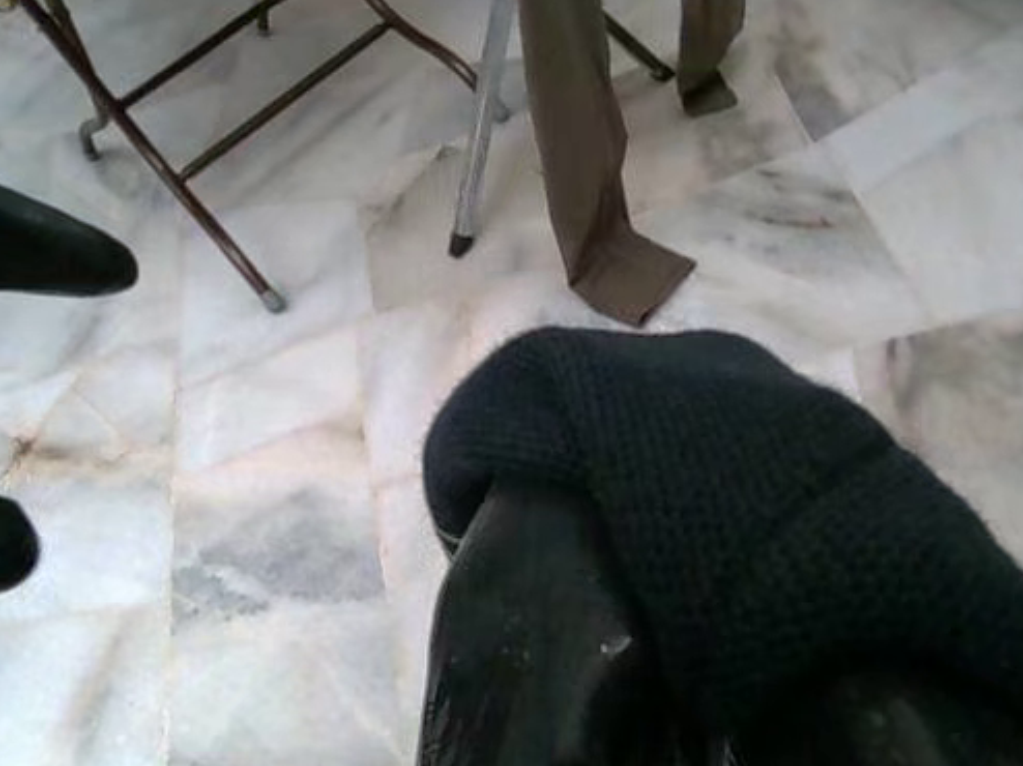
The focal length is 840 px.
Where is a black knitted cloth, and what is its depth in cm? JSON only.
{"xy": [787, 545], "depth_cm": 5.6}
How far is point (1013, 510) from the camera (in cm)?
81.2
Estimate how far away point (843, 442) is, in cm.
6.3
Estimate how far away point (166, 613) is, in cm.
93.0
